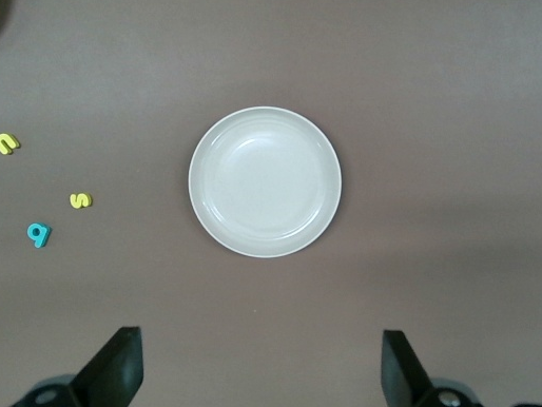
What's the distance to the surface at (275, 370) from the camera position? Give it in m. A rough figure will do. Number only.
0.61
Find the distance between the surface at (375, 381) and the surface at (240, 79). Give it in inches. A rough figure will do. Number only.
19
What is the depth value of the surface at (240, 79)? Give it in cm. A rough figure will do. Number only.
53
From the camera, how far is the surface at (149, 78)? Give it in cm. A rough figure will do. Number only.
54
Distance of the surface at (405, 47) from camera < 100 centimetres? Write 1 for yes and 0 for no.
1
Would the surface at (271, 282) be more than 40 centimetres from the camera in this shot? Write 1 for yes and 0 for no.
1
